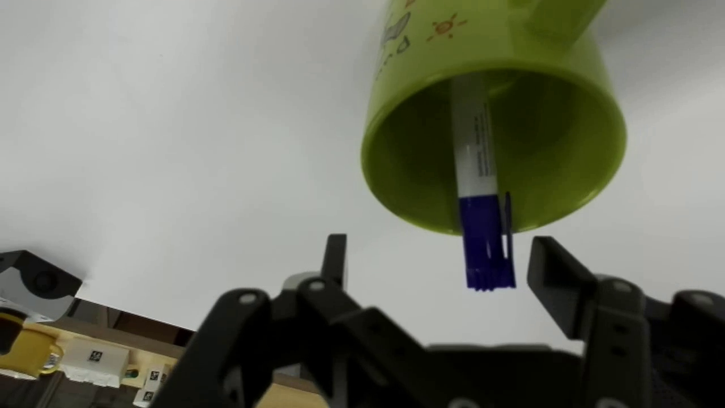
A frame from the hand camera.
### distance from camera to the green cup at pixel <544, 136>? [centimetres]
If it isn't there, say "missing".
18.5 centimetres

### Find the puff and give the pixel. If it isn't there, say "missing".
missing

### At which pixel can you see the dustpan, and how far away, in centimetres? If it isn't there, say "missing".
missing

